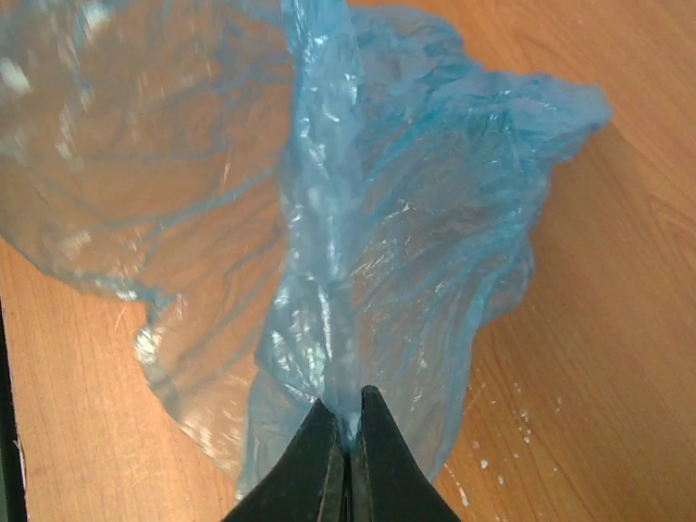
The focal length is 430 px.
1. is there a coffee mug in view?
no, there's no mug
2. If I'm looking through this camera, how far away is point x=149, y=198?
33.6 cm
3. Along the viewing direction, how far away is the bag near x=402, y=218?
32.5 cm
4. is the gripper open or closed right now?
closed, pinching some thin plastic
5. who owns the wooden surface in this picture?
i can't tell who owns it from a photo.
